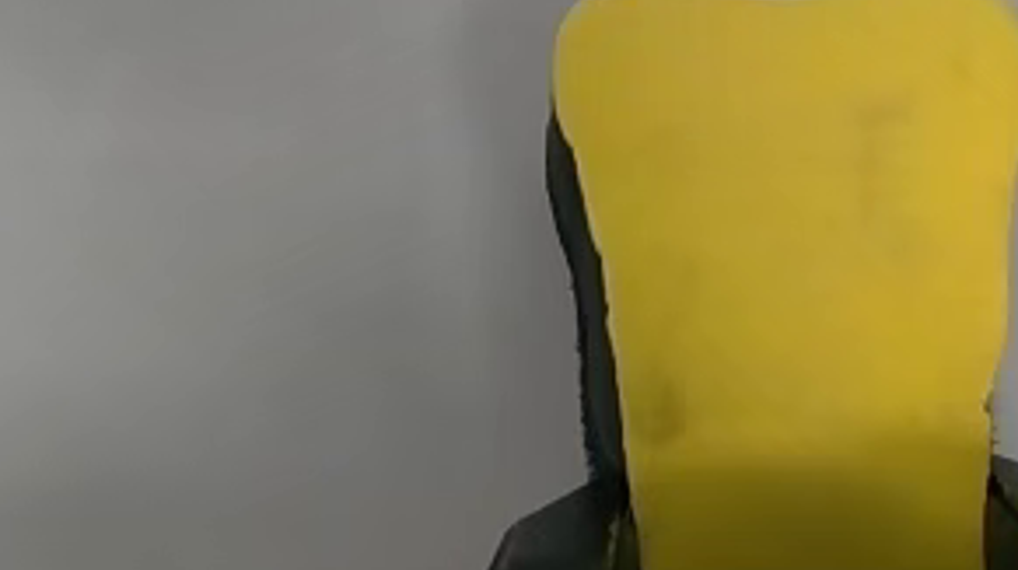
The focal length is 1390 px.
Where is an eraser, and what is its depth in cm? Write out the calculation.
Pixel: (799, 438)
Edge pixels: (592, 458), (991, 458)
Apparent size = 991 − 592 = 399 px
Actual size ≈ 2.7 cm
Distance = focal length × actual size ÷ apparent size = 1390 × 2.7 ÷ 399 = 9.4 cm
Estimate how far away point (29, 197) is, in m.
0.101
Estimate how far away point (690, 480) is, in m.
0.088
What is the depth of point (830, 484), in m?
0.088
